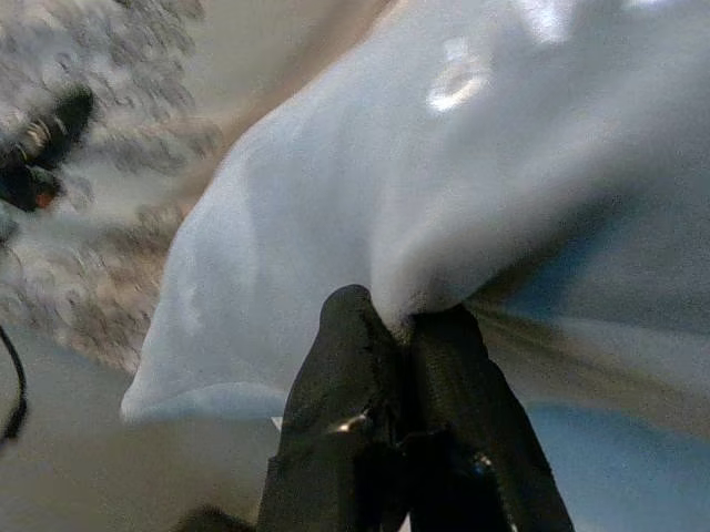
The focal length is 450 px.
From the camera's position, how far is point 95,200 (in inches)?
23.26

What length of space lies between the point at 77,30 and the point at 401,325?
0.68 m

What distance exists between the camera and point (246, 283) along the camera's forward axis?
5.62 inches

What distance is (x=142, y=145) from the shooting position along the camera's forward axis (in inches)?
23.82

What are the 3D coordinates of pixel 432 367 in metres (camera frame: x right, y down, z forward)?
(0.012, 0.016, 0.067)

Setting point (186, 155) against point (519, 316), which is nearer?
point (519, 316)

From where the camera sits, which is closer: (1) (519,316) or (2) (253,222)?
(1) (519,316)

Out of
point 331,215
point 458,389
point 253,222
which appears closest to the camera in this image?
point 458,389

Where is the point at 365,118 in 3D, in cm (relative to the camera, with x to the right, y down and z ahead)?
(0.3, -3.2, 10.0)

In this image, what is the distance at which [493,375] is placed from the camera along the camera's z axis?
0.07m

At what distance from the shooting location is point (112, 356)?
0.57m

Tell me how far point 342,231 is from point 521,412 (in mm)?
55

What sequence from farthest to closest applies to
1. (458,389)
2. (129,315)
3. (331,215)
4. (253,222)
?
(129,315)
(253,222)
(331,215)
(458,389)

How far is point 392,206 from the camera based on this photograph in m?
0.08

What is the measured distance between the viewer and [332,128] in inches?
4.39

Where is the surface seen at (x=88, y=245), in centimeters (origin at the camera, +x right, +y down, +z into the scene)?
(-35.2, -2.3, 59.4)

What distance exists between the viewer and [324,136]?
11.3 centimetres

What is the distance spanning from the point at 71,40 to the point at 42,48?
1.34 inches

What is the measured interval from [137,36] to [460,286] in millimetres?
677

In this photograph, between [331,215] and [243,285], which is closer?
[331,215]

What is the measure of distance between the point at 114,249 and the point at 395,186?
0.62m

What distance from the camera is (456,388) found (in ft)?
0.21

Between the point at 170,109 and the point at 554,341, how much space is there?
0.65 m
